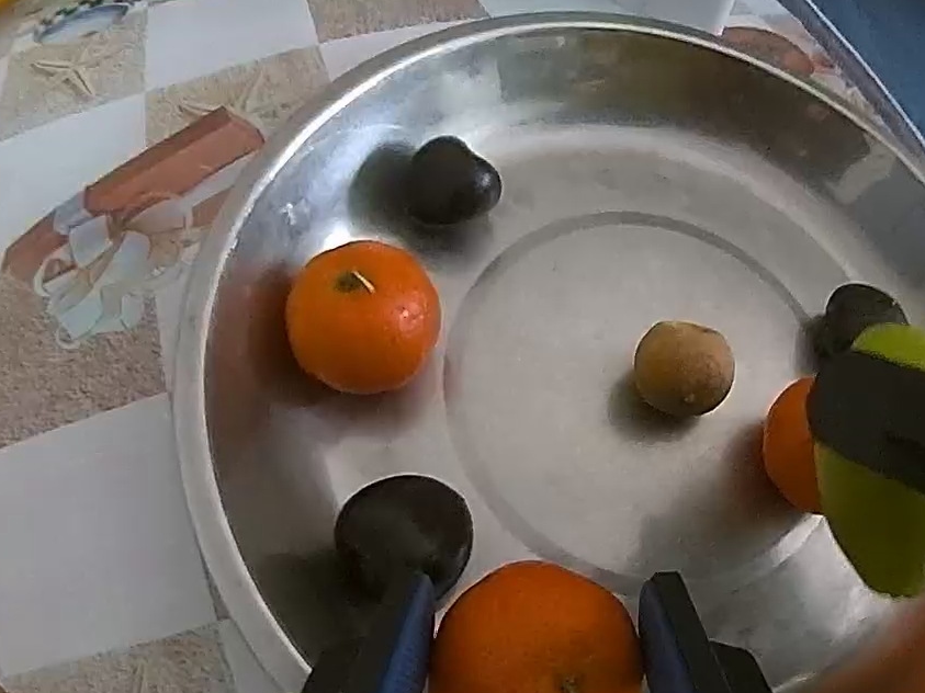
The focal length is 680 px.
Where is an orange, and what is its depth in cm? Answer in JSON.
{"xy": [538, 670], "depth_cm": 10.8}
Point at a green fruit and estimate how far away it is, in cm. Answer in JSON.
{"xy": [898, 536], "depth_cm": 11.3}
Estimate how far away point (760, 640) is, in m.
0.157
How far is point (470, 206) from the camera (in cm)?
17.7
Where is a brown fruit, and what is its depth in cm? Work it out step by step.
Pixel: (684, 367)
Edges: (633, 364), (733, 374)
Apparent size = √((733 − 633)² + (374 − 364)²) = 100 px
True size ≈ 2.5 cm
Distance from the camera = focal length × true size ÷ apparent size = 680 × 2.5 ÷ 100 = 17.0 cm
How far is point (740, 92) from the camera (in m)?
0.202
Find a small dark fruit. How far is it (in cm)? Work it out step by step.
Pixel: (452, 184)
Edges: (406, 180), (500, 180)
Apparent size = 500 − 406 = 94 px
True size ≈ 2.6 cm
Distance from the camera = focal length × true size ÷ apparent size = 680 × 2.6 ÷ 94 = 18.8 cm
